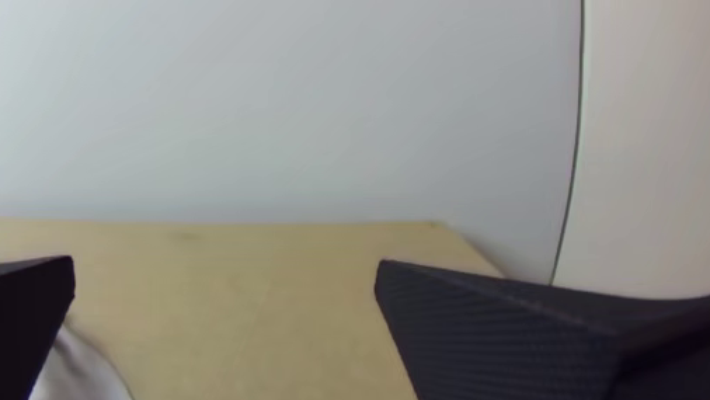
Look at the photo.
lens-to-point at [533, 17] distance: 63.0cm
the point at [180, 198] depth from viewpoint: 57.1cm
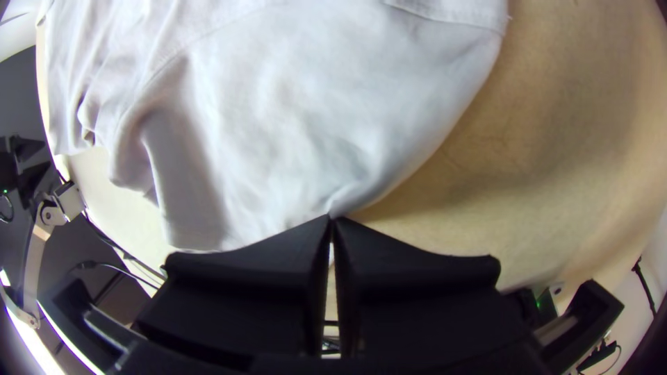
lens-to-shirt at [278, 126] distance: 9.5cm
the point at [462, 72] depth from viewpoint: 6.8cm
